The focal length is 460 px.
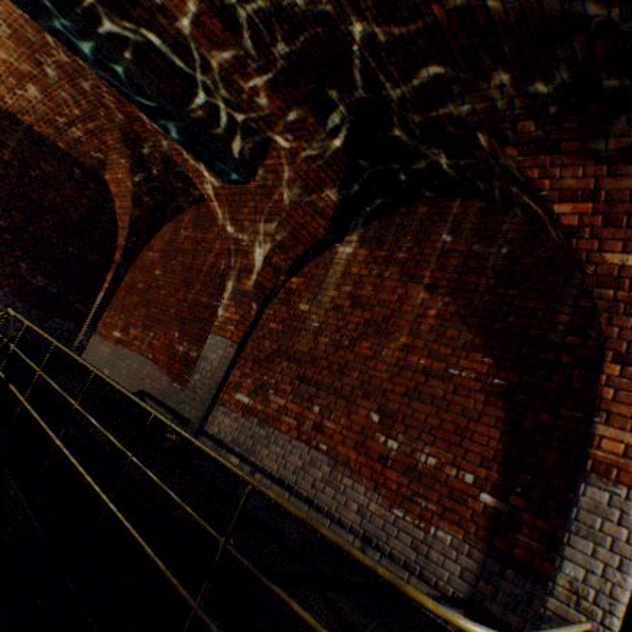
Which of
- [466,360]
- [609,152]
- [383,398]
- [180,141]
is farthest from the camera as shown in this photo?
[180,141]

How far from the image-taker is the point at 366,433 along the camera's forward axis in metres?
4.98

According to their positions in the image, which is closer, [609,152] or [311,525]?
[311,525]

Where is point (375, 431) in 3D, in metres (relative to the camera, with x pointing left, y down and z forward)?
(-0.61, 1.23, 4.93)

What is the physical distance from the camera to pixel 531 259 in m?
4.75

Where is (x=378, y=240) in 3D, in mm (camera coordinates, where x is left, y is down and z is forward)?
(-781, -957, 6044)

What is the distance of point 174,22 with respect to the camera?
4395 millimetres

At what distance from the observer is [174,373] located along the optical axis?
7439 millimetres

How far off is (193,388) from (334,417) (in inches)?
97.0

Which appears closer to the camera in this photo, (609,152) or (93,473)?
(609,152)

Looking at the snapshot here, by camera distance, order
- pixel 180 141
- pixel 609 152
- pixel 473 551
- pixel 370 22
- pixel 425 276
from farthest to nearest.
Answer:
pixel 180 141, pixel 425 276, pixel 473 551, pixel 370 22, pixel 609 152

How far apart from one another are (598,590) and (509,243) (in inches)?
123

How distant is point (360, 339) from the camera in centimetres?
555

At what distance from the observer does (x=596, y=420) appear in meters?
3.65

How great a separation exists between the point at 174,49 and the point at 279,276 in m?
3.20

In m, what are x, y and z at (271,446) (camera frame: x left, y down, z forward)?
(0.57, 1.61, 5.65)

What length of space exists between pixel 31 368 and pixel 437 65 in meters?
8.75

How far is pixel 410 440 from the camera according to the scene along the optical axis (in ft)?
15.3

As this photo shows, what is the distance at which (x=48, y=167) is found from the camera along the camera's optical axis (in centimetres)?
877

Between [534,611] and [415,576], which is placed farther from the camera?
[415,576]

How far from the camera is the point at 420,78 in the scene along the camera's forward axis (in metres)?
3.98

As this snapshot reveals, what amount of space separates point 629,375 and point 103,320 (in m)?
9.29

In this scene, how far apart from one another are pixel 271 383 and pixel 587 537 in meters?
3.74
